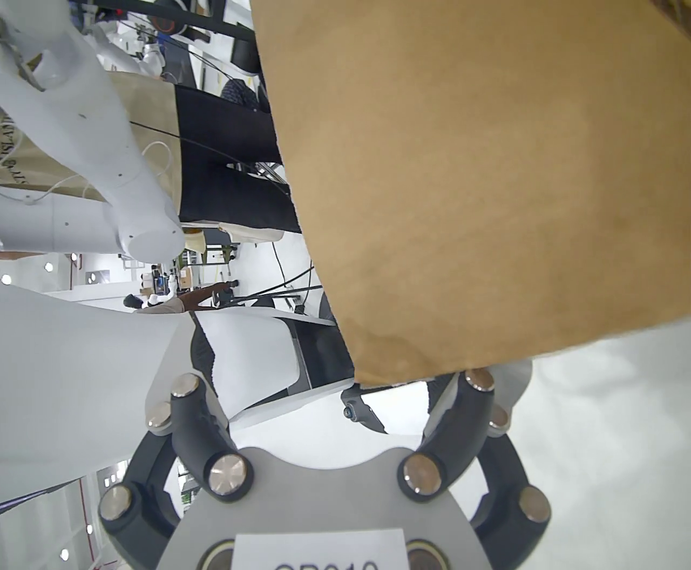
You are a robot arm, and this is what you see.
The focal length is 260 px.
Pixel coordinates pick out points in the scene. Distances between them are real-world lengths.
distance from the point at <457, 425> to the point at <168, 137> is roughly 86.0 cm
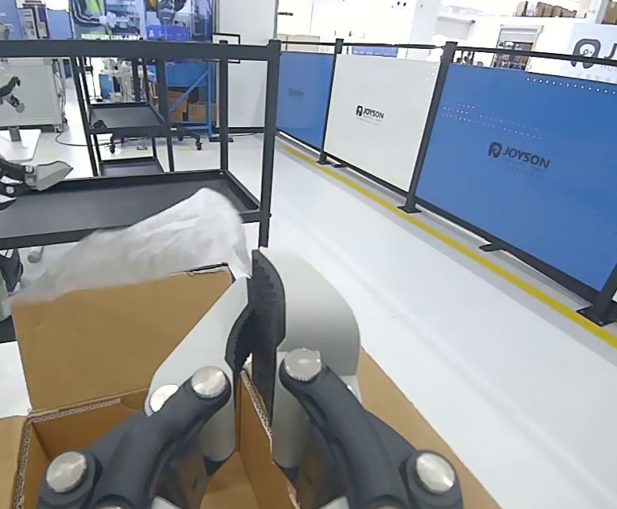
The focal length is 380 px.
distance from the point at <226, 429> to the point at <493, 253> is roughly 265.0 cm
